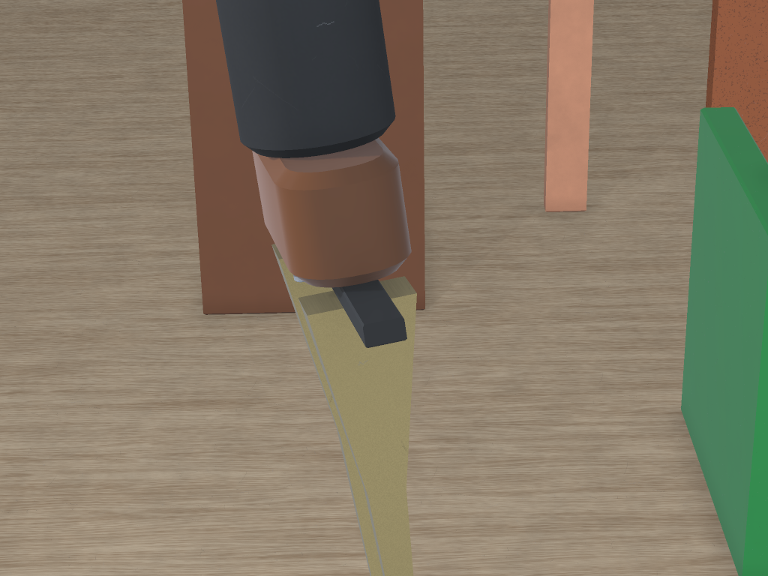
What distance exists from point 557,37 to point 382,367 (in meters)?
2.925

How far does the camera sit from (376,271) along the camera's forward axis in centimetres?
43.8

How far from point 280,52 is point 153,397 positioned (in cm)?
241.3

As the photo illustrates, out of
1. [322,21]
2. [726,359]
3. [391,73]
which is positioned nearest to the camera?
[322,21]

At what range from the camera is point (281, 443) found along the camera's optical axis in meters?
2.674

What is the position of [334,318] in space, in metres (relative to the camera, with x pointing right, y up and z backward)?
(-0.012, -0.008, -0.444)

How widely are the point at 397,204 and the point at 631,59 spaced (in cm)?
399.0

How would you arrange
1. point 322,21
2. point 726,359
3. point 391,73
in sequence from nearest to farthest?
point 322,21, point 726,359, point 391,73

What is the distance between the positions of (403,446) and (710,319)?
207.3 cm

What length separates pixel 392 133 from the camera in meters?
2.938

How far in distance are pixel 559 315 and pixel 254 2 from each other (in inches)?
104.33

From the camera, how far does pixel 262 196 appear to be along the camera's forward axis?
47.9 cm

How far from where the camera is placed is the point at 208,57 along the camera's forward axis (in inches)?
113.22

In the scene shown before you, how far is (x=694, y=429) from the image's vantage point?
2626mm

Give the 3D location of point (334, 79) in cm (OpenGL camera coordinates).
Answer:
(-1.2, 5.2, -43.7)

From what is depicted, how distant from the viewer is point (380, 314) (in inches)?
16.44

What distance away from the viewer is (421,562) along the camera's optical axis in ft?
7.810

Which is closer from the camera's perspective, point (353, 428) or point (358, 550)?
point (353, 428)

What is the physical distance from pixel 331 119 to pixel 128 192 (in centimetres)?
321.1

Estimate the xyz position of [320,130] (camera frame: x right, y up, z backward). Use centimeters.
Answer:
(-1.6, 4.0, -44.0)

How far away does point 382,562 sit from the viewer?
478mm

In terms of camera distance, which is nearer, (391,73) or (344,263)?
(344,263)
